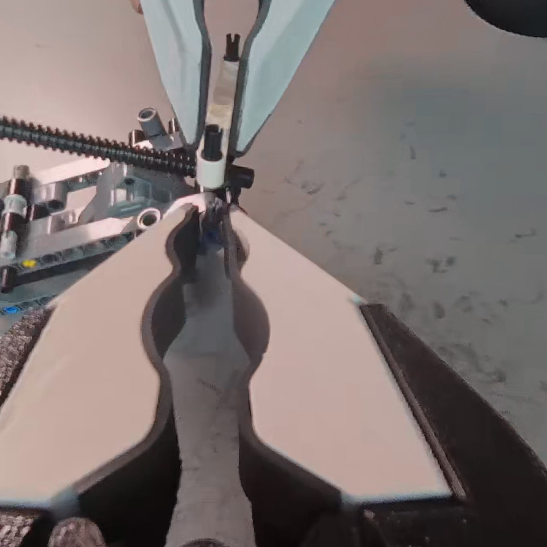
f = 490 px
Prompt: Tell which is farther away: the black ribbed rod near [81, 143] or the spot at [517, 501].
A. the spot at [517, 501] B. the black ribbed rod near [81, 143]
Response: B

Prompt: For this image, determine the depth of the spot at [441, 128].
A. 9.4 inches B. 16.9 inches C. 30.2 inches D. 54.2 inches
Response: A

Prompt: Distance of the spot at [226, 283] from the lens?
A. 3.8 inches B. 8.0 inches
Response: B

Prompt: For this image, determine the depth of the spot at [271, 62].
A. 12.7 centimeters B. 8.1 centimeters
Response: A

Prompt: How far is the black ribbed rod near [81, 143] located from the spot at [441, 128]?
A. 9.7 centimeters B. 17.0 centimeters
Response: B

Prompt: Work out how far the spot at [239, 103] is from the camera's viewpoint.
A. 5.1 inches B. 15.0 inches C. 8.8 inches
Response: A

